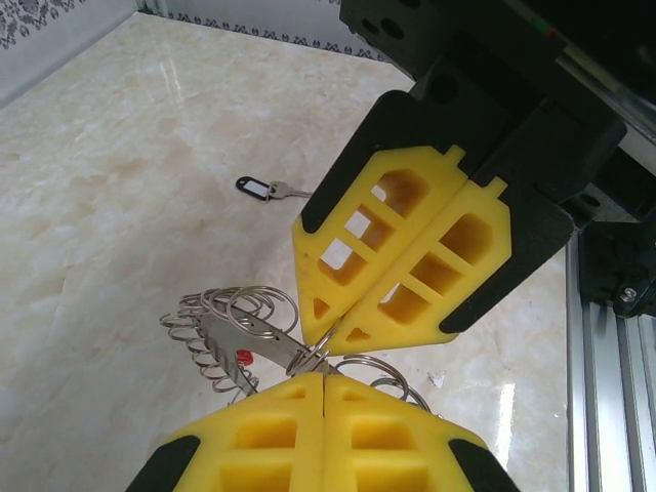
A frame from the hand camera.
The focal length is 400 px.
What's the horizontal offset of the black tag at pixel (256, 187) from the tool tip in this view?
Left 7.5 cm
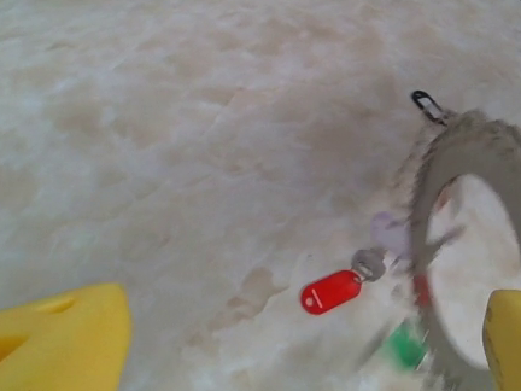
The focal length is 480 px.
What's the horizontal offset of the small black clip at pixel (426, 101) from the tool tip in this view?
Right 12.7 cm
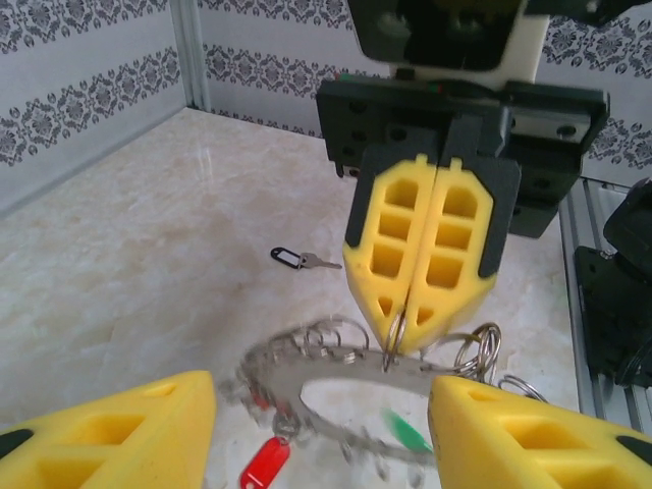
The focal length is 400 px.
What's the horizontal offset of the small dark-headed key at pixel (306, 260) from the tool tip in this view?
Left 2.0 cm
